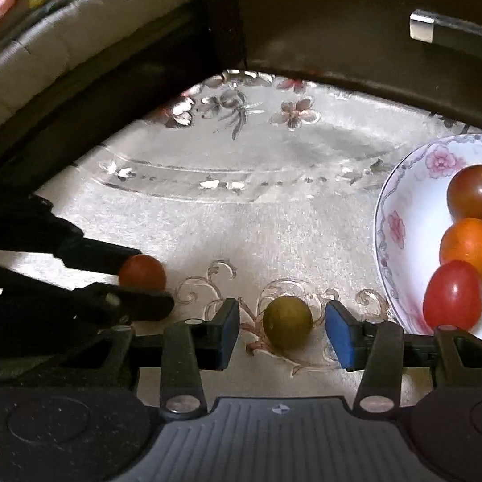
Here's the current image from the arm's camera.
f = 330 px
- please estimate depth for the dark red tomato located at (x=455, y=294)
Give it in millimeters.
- The depth is 126 mm.
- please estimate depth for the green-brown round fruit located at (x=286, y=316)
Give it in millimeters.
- The depth is 151 mm.
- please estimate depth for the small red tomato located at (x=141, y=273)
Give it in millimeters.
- The depth is 164 mm.
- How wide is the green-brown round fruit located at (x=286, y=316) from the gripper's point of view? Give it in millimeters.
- I'd put it at 24 mm.
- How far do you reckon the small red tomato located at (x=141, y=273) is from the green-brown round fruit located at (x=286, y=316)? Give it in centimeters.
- My estimate is 8.0 cm.
